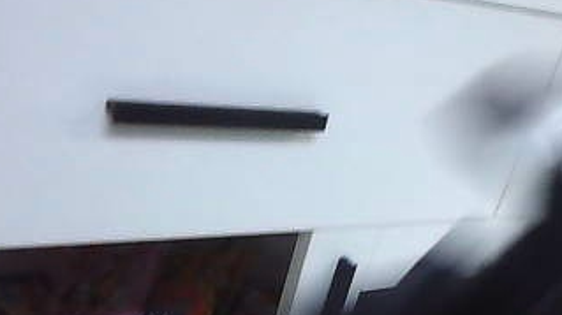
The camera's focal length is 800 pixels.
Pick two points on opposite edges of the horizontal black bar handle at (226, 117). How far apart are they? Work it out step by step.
Actual span ≈ 14.8 cm
Opposite edges: (107, 111), (325, 123)
Span in the image = √((325 − 107)² + (123 − 111)²) = 218 px
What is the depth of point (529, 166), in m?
0.732
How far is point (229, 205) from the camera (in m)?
0.567
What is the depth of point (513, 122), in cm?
68.5
